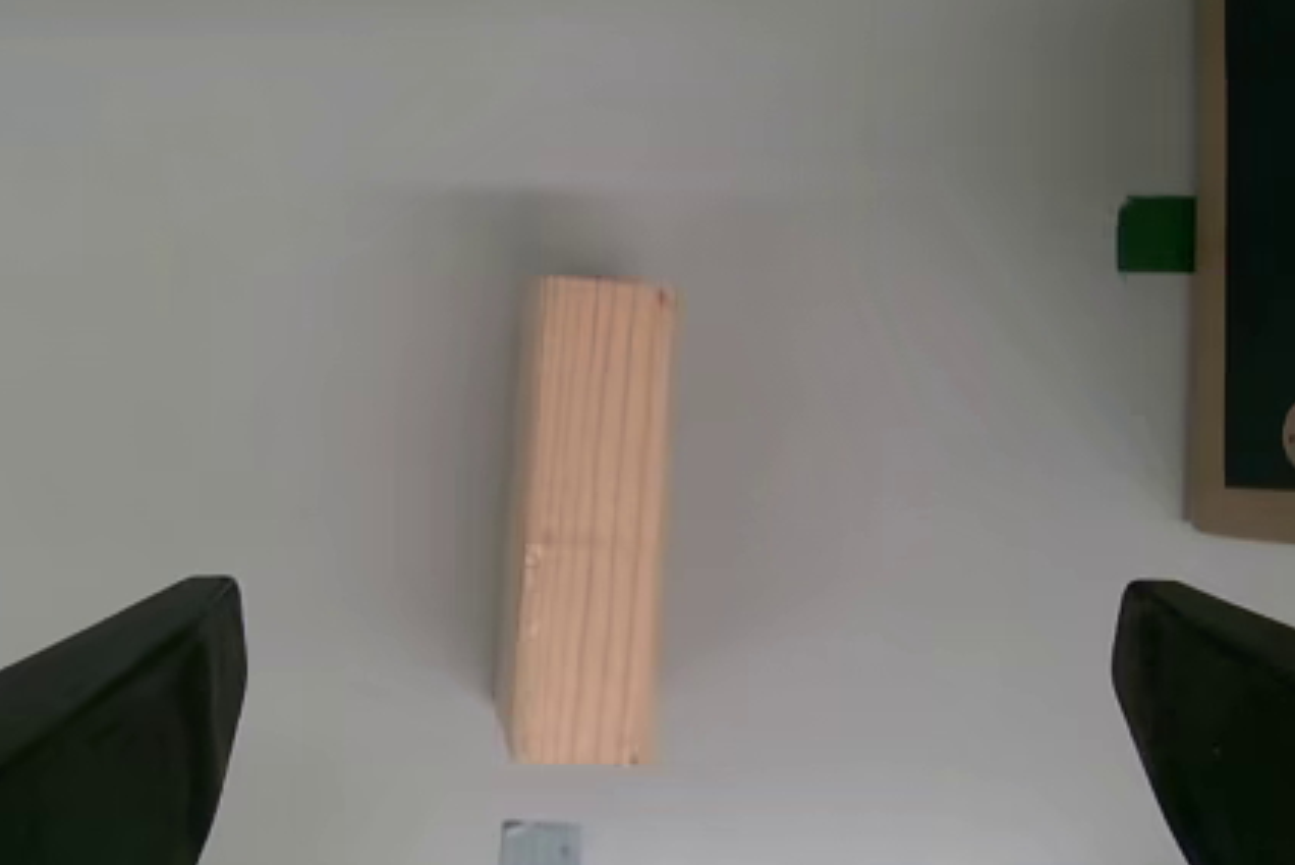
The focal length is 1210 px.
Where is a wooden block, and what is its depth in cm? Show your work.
Location: (590, 466)
Edge pixels: (572, 762), (604, 283)
Span in pixels = √((604 - 572)² + (762 - 283)²) = 480 px
Physical span ≈ 12.1 cm
Distance from the camera = focal length · physical span / span in pixels = 1210 · 12.1 / 480 = 30.5 cm
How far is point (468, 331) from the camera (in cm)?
35.9
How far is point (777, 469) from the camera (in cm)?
37.0
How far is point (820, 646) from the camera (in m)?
0.372
